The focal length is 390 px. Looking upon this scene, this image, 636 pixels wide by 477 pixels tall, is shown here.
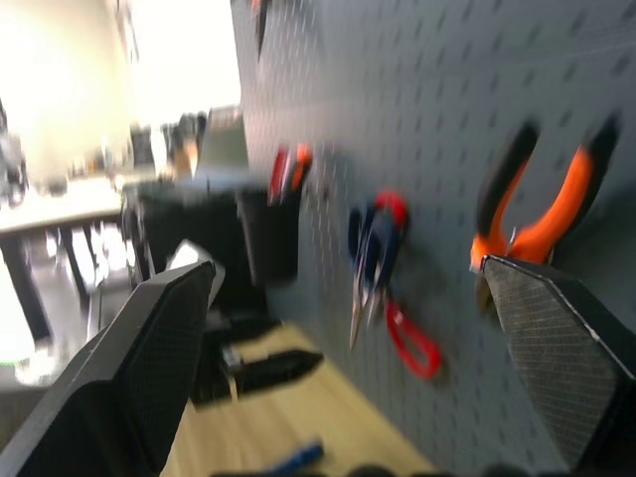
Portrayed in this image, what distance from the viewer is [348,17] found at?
0.371 m

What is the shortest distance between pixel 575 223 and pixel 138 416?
0.221 meters

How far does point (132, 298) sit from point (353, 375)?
0.487 metres

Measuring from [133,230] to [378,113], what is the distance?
2.059ft

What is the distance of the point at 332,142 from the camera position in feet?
1.453

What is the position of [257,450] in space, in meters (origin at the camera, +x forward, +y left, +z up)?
(0.464, 0.067, -0.253)

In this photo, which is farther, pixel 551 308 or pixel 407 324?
pixel 407 324

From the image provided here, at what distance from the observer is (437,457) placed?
1.269ft

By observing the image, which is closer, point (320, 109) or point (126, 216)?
point (320, 109)

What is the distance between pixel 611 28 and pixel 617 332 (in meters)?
0.191

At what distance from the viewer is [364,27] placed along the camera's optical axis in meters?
0.352

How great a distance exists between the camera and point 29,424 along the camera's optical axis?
0.181ft

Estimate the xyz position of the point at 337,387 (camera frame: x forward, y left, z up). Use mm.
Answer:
(545, -33, -207)

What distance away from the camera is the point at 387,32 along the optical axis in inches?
12.83

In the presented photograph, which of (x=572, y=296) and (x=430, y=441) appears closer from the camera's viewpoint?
(x=572, y=296)

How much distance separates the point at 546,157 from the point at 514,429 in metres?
0.201

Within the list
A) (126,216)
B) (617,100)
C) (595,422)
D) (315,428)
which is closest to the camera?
(595,422)

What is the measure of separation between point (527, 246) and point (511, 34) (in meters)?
0.127

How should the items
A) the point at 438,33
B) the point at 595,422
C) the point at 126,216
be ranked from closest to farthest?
the point at 595,422
the point at 438,33
the point at 126,216

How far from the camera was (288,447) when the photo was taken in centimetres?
46.3

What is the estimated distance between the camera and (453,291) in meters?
0.314

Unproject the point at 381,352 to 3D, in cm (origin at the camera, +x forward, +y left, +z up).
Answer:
(44.0, -7.6, -12.8)

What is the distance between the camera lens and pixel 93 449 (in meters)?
0.059
